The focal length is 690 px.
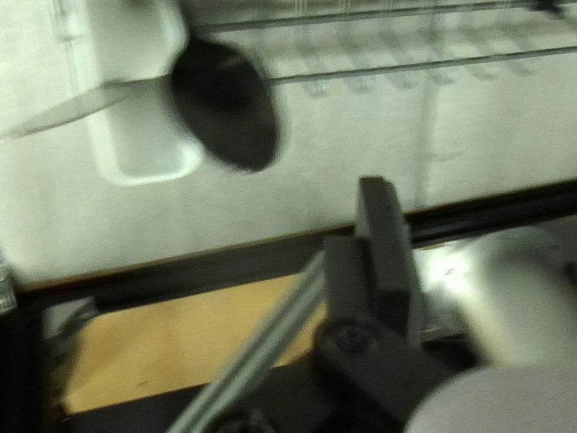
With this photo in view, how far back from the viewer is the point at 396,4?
1.402 feet

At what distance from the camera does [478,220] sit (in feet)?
1.834

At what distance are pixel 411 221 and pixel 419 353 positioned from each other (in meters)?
0.443

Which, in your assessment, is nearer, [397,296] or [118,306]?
[397,296]

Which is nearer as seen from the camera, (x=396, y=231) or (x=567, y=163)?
(x=396, y=231)

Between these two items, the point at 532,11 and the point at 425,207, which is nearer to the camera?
the point at 532,11

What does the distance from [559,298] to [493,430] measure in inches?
18.82

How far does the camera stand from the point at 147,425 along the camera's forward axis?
61.0 centimetres

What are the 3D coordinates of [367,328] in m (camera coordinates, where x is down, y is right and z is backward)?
(0.018, 0.012, -0.110)

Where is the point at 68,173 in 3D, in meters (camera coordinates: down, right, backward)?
(-0.028, -0.139, -0.447)

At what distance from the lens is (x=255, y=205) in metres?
0.501

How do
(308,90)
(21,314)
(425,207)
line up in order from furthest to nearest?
(425,207) → (21,314) → (308,90)

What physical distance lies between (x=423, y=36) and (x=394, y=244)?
1.153 feet

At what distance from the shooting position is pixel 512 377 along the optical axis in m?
0.082

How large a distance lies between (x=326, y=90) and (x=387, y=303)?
13.97 inches

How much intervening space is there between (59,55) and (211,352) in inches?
11.53

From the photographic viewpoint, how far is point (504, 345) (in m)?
0.535

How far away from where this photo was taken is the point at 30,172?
0.440 meters

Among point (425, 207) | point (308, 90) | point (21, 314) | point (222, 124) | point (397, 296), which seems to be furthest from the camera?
point (425, 207)

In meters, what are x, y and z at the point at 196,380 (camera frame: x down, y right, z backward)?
(0.143, -0.079, -0.614)

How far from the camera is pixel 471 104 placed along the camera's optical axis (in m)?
0.490

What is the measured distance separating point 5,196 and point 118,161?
0.497 feet

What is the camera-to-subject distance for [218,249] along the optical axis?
52.0 centimetres
